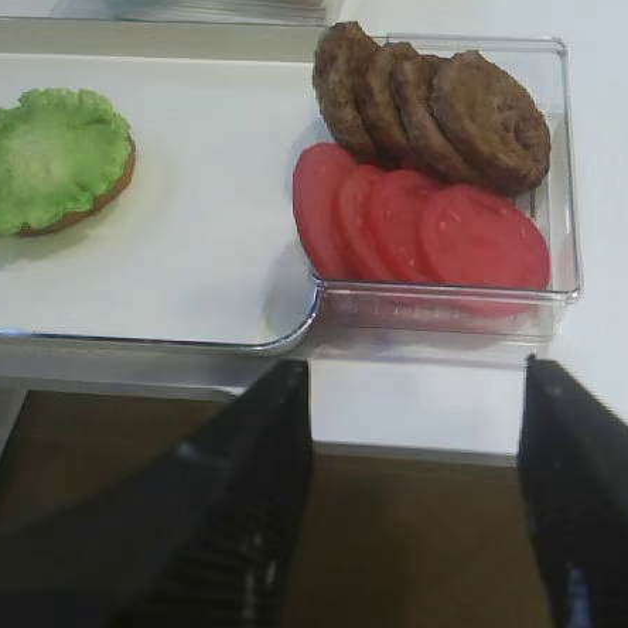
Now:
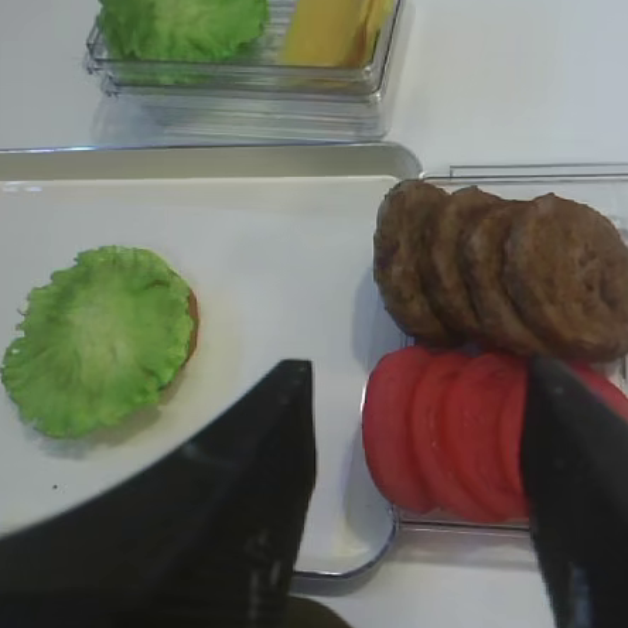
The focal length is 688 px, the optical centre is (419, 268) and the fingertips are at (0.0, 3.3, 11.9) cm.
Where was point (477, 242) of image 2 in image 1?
[408, 68]
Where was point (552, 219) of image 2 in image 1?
[475, 67]
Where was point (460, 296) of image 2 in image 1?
[390, 113]
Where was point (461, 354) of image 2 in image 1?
[388, 172]
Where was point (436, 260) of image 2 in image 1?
[370, 81]
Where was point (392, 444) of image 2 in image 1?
[318, 212]
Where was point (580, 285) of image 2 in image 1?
[498, 124]
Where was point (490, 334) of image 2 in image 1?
[416, 147]
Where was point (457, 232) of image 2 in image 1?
[390, 65]
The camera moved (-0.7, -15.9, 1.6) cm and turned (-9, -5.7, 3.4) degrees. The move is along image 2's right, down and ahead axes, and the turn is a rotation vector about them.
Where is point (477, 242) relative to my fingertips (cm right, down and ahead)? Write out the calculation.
In image 1: (408, 68)
Lens distortion: small
Without the rotation = (408, 68) rotated by (9, 5.7, -3.4) degrees = (462, -58)
Parallax in y = -58 − 242 = -300 px
Pixels from centre = -58 − 268 = -326 px
Depth = (focal length × move down − pixels from centre × move ahead) / parallax = (688 × (-15.9) − (-326) × 1.6) / (-300) = (-10939.2 − (-521.6)) / (-300) = -10417.6 / (-300) = 34.7 cm
Right of the camera = (x − centre x) × depth / focal length = (477 − 419) × 34.7 / 688 = 2.9 cm
Down from the camera = (y − centre y) × depth / focal length = (242 − 268) × 34.7 / 688 = -1.3 cm
From the fingertips = (right, down, depth) − fingertips = (2.9, -1.3, 34.7) − (0.0, 3.3, 11.9) = (2.9, -4.6, 22.8) cm
Between the fingers? no
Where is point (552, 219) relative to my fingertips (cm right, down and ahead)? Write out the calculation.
In image 1: (475, 67)
Lens distortion: small
Without the rotation = (475, 67) rotated by (9, 5.7, -3.4) degrees = (534, -66)
Parallax in y = -66 − 219 = -285 px
Pixels from centre = -66 − 268 = -334 px
Depth = (focal length × move down − pixels from centre × move ahead) / parallax = (688 × (-15.9) − (-334) × 1.6) / (-285) = (-10939.2 − (-534.4)) / (-285) = -10404.8 / (-285) = 36.5 cm
Right of the camera = (x − centre x) × depth / focal length = (552 − 419) × 36.5 / 688 = 7.1 cm
Down from the camera = (y − centre y) × depth / focal length = (219 − 268) × 36.5 / 688 = -2.6 cm
From the fingertips = (right, down, depth) − fingertips = (7.1, -2.6, 36.5) − (0.0, 3.3, 11.9) = (7.1, -5.9, 24.6) cm
Between the fingers? no
